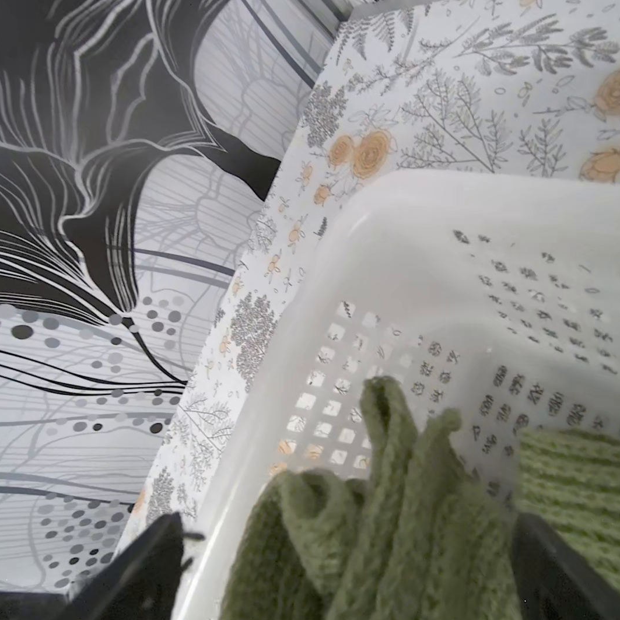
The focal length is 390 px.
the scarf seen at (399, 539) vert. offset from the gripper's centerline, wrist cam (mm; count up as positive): -31
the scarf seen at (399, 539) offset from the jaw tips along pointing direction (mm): 21
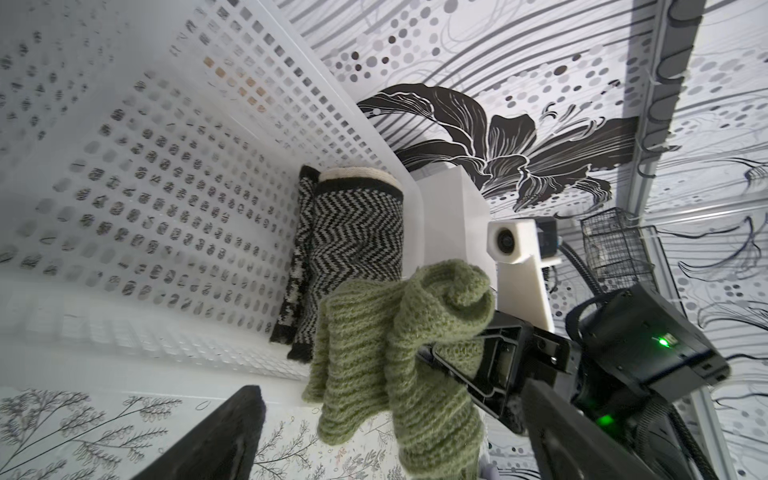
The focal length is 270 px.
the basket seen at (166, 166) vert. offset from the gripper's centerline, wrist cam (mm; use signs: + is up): +37
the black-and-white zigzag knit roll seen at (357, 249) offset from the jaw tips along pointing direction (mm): 206
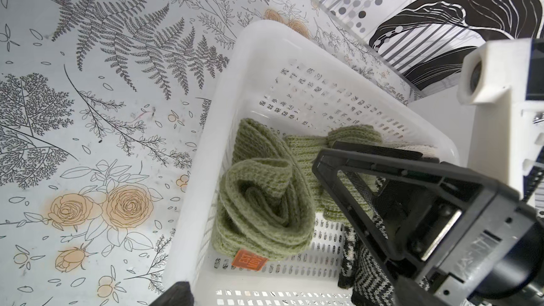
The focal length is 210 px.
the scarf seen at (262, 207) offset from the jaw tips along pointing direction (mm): 86
